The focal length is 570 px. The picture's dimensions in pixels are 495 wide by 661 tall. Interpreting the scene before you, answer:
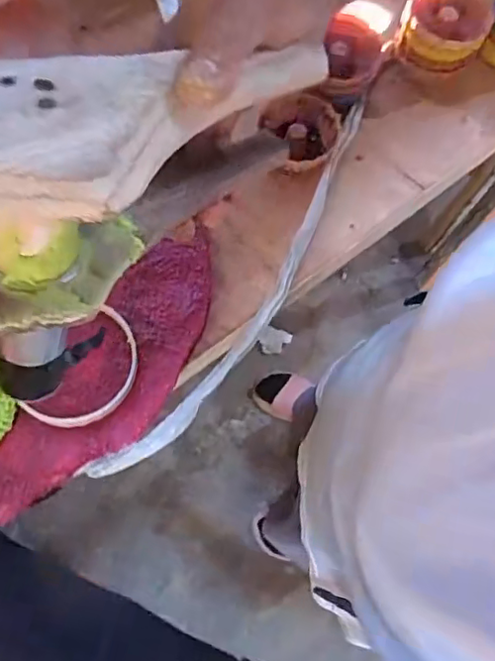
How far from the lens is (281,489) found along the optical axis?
4.347ft

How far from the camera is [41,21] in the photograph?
1.545 ft

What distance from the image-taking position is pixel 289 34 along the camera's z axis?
24.1 centimetres

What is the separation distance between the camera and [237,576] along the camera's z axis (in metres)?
1.221

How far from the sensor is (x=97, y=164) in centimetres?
16.9

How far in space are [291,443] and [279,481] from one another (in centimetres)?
9.7

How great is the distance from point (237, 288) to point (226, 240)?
0.037 meters

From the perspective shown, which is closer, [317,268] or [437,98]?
[317,268]

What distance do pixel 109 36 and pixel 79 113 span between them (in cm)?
36.8

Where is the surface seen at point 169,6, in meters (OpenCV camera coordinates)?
(-0.059, -0.231, 0.419)

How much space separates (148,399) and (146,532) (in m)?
0.919

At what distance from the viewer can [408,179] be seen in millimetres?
455

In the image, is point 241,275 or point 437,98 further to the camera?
point 437,98

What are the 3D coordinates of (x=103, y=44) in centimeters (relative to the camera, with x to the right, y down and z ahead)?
(-12.6, -23.9, 48.5)

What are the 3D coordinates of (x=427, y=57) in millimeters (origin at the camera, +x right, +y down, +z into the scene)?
(130, -200, 448)

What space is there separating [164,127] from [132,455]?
8.70 inches

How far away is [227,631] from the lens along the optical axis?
3.784 feet

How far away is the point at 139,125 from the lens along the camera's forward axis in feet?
0.607

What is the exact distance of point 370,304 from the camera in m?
1.328
